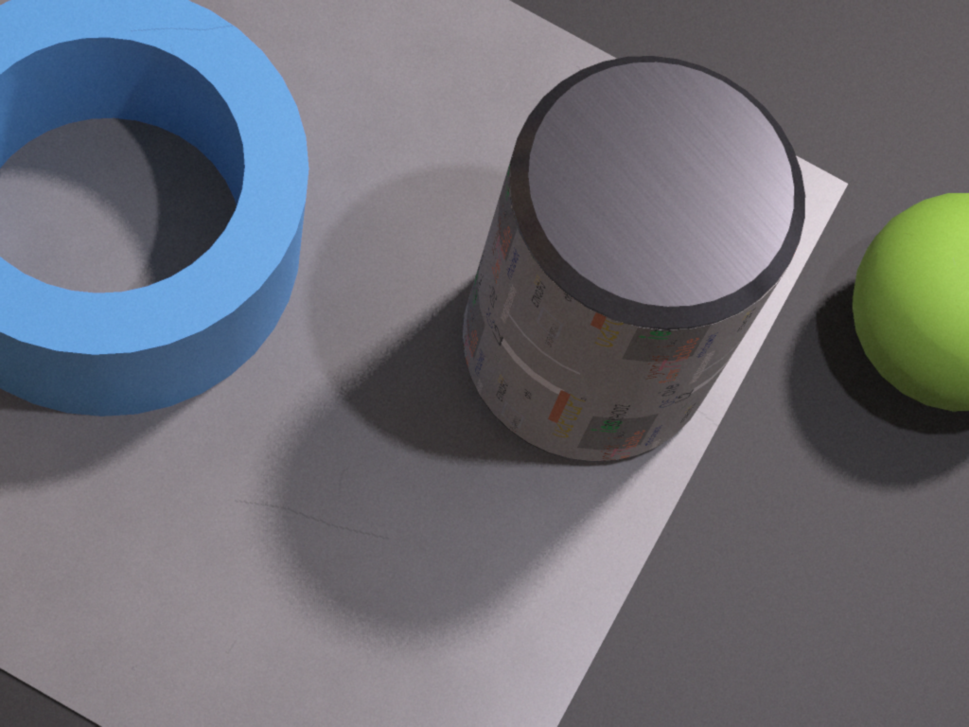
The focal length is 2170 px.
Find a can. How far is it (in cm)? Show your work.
Pixel: (628, 255)
Endpoints: (493, 219), (765, 301)
Span in the image = √((765 - 493)² + (301 - 219)²) = 284 px
Real span ≈ 7.2 cm
Depth = focal length · real span / span in the image = 2170 · 7.2 / 284 = 55.0 cm
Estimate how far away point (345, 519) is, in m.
0.604
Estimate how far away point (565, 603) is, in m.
0.603
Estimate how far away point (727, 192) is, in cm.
53.1
